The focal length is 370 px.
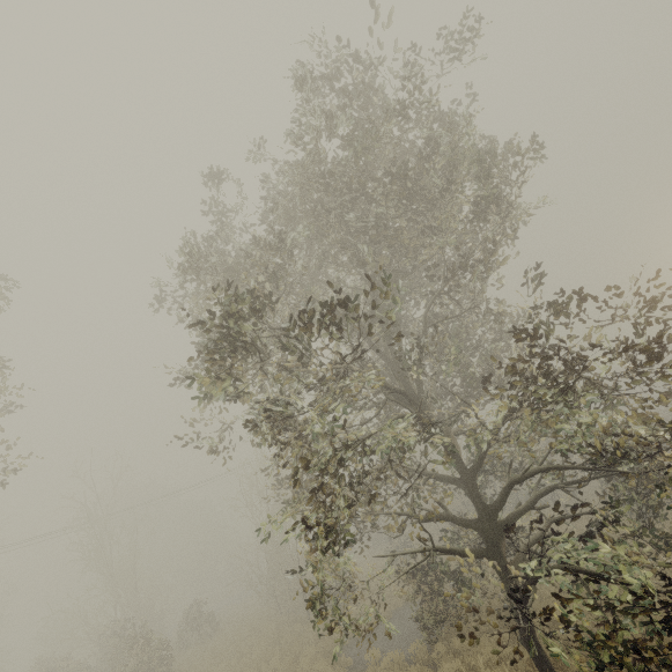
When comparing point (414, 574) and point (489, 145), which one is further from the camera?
point (414, 574)

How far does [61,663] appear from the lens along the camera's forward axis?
2049 cm

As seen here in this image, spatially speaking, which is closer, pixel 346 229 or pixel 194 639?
pixel 346 229

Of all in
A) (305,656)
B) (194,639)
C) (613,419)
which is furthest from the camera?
(194,639)

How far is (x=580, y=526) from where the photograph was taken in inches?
734

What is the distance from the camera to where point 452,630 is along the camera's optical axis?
12111 millimetres

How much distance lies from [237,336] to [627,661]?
6941mm

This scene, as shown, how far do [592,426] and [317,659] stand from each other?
14.2 m

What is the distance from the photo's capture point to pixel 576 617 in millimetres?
5315

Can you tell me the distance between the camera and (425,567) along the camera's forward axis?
462 inches

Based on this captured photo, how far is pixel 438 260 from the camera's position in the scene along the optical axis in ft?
38.5

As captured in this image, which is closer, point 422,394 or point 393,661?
point 422,394

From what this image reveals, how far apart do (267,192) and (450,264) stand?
6.18 meters

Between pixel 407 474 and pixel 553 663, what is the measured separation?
613 centimetres

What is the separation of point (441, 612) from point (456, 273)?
34.8ft

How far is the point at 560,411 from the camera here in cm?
650

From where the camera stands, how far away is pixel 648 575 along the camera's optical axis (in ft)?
17.0

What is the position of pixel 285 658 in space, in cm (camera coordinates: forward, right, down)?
(1520, -219, 1372)

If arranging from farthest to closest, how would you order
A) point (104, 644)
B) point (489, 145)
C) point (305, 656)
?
point (104, 644)
point (305, 656)
point (489, 145)

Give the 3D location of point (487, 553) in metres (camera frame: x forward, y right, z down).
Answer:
(8.48, 3.47, 5.00)

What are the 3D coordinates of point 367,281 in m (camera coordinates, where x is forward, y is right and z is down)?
(10.48, 0.85, -1.52)
